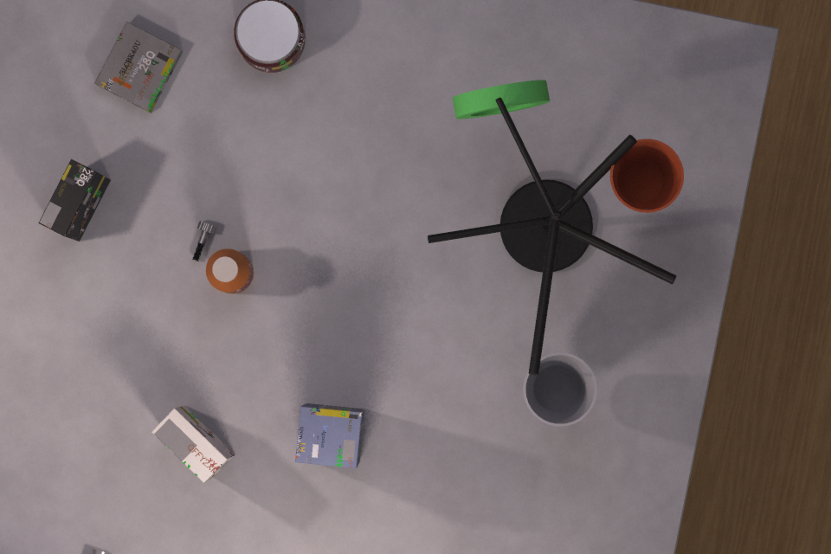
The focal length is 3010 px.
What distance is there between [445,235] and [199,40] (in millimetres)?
448

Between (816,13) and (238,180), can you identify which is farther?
(816,13)

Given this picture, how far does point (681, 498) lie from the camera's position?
3716 mm

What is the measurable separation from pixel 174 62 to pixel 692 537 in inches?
45.80

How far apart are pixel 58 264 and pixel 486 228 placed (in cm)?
56.5

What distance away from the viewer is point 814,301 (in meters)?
4.383

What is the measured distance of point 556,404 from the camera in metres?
3.629

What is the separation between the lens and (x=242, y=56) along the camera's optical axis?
369.0cm

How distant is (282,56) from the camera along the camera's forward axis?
363.3cm

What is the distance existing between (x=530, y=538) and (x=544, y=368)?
0.231 m

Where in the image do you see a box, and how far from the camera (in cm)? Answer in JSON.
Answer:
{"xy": [74, 201], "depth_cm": 356.6}

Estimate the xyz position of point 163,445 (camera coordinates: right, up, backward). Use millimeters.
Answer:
(-312, -208, -3717)

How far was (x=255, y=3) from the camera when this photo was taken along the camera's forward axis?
3.635 metres

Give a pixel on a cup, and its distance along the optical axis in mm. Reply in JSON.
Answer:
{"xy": [647, 177], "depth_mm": 3562}

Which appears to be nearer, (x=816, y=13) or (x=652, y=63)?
(x=652, y=63)

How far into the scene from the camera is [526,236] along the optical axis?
12.172 ft

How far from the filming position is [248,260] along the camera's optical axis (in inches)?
143.47

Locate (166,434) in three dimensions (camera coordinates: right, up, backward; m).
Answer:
(-0.294, -0.186, -3.551)

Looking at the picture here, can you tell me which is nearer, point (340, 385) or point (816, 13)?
point (340, 385)
